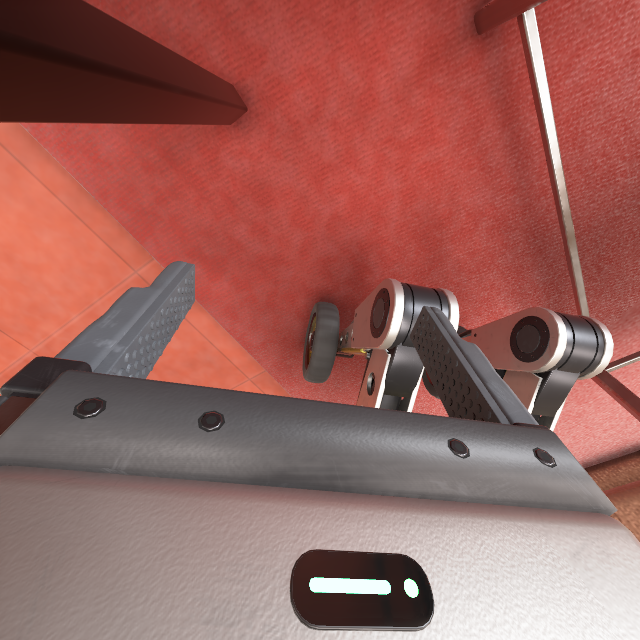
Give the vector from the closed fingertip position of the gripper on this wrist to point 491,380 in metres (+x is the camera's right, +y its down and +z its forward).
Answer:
(0.066, 0.030, -0.042)

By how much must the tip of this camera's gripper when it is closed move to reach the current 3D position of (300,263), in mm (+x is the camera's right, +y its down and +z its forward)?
(-45, -134, 621)

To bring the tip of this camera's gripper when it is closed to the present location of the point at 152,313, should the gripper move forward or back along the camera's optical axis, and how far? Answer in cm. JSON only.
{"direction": "back", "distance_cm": 5.1}

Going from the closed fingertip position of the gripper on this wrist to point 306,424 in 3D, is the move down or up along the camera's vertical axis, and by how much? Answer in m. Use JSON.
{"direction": "down", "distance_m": 0.029}

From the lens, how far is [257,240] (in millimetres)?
738

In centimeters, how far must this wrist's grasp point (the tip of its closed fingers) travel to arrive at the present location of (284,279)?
65.5

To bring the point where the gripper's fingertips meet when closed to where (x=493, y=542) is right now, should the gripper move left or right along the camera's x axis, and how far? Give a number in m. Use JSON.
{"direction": "right", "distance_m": 0.032}

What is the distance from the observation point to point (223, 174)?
658mm

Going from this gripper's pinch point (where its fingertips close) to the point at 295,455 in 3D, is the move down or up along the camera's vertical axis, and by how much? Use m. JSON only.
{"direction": "down", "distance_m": 0.033}

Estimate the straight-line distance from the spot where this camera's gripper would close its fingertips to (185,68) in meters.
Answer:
0.341

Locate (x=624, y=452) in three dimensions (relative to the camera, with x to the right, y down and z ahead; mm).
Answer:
(1262, 549, 1271)

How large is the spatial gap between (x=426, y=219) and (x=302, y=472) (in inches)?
30.23

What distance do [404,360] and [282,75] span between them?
566 millimetres

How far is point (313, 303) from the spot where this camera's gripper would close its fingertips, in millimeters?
685

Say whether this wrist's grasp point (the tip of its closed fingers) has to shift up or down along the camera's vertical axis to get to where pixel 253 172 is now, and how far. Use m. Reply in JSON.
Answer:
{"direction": "up", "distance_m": 0.308}

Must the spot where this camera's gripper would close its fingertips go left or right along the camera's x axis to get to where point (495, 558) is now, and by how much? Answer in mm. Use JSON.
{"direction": "right", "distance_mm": 31}

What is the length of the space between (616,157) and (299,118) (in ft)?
2.275

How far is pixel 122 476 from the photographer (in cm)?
4.6

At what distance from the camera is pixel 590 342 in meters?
0.426

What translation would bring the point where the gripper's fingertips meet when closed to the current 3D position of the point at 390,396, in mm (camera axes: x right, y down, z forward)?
(108, 121, 301)
